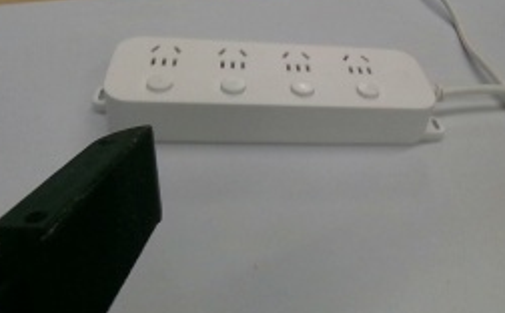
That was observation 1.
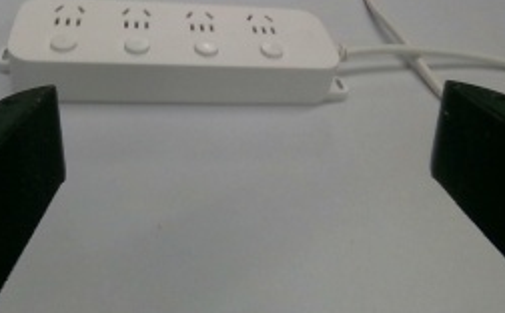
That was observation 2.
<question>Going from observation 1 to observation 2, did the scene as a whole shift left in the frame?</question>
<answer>yes</answer>
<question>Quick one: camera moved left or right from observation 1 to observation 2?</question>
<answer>right</answer>
